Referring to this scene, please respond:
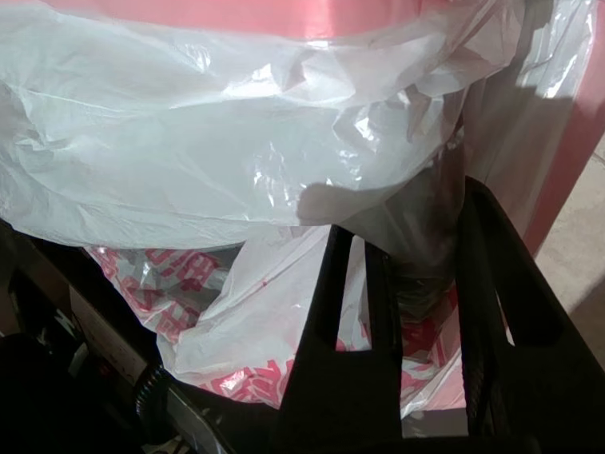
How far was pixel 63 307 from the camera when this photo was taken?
0.497 meters

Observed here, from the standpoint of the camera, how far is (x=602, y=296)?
1.366 ft

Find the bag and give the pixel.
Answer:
[224, 135]

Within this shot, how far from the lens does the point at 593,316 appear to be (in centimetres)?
43.3

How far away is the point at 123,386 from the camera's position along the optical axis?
49.4 cm

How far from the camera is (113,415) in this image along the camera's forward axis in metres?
0.525

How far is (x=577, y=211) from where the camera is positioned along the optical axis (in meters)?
0.391

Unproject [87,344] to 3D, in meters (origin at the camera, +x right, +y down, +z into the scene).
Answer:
(-0.195, 0.108, 0.514)

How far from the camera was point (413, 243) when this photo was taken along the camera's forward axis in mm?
107

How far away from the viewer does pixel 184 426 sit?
45.6 cm
